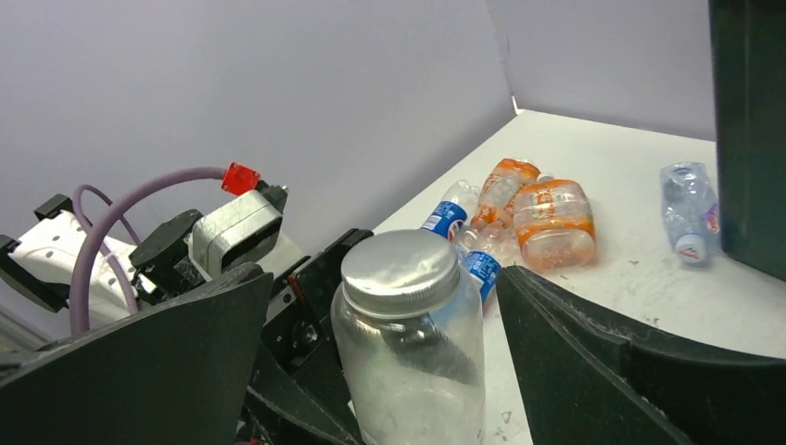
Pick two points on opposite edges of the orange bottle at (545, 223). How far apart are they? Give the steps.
True span ≈ 10.4 cm
Opposite edges: (515, 228), (592, 218)
Apparent span = √((592 - 515)² + (228 - 218)²) = 78 px
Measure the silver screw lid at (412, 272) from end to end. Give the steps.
True span ≈ 4.9 cm
Opposite edges: (343, 279), (458, 268)
Apparent span = √((458 - 343)² + (279 - 268)²) = 116 px
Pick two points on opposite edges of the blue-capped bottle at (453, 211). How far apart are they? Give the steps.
True span ≈ 5.8 cm
Opposite edges: (440, 201), (466, 220)
Apparent span = √((466 - 440)² + (220 - 201)²) = 32 px
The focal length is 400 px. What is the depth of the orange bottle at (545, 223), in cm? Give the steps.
Depth = focal length × true span / apparent span = 400 × 10.4 / 78 = 53.3 cm
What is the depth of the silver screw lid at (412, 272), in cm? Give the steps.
Depth = focal length × true span / apparent span = 400 × 4.9 / 116 = 16.9 cm
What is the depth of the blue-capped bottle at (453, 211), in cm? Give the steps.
Depth = focal length × true span / apparent span = 400 × 5.8 / 32 = 72.5 cm
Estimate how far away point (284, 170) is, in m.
0.761
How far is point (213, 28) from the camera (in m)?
0.627
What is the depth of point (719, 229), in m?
0.476
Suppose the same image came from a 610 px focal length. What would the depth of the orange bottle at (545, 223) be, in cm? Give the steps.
Depth = focal length × true span / apparent span = 610 × 10.4 / 78 = 81.3 cm
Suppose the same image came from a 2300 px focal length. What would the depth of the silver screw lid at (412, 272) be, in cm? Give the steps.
Depth = focal length × true span / apparent span = 2300 × 4.9 / 116 = 97.2 cm
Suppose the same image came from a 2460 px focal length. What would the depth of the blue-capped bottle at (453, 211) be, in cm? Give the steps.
Depth = focal length × true span / apparent span = 2460 × 5.8 / 32 = 445.9 cm
